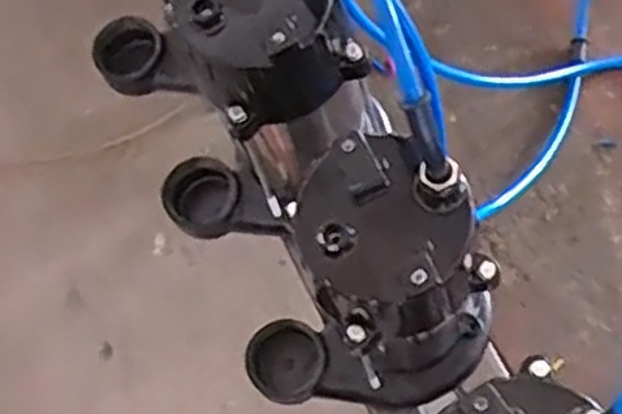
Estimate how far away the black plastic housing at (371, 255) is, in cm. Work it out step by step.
Endpoints: (388, 133), (388, 410)
Actual span ~ 16.3 cm
Span in the image = 410 - 133 = 277 px
Focal length ~ 860 px
Distance from the camera = focal length * actual span / span in the image = 860 * 16.3 / 277 = 50.6 cm
